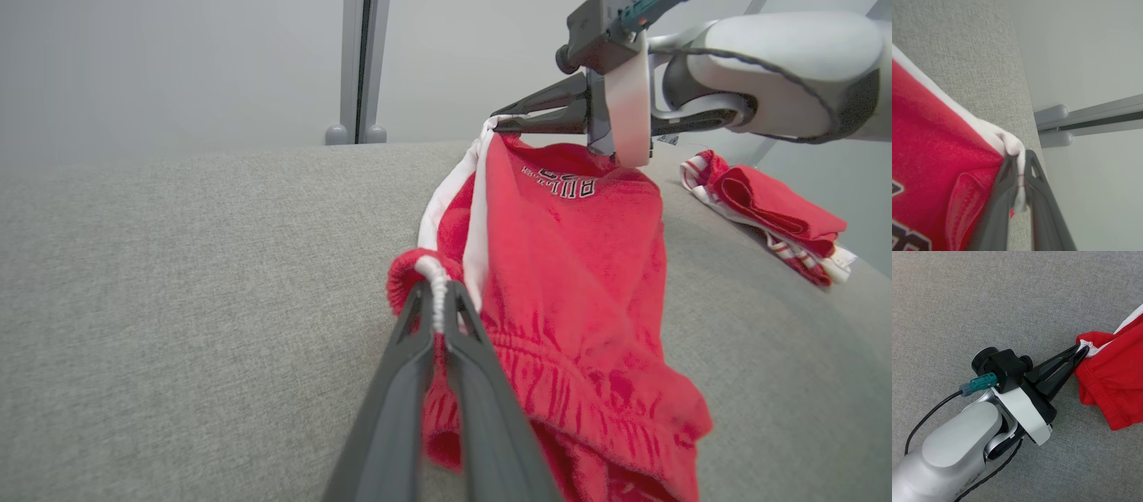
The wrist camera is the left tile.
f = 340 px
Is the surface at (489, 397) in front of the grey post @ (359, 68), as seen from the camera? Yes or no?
yes
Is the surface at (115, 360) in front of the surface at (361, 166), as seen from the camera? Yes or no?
yes
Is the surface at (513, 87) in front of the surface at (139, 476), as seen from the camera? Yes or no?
no
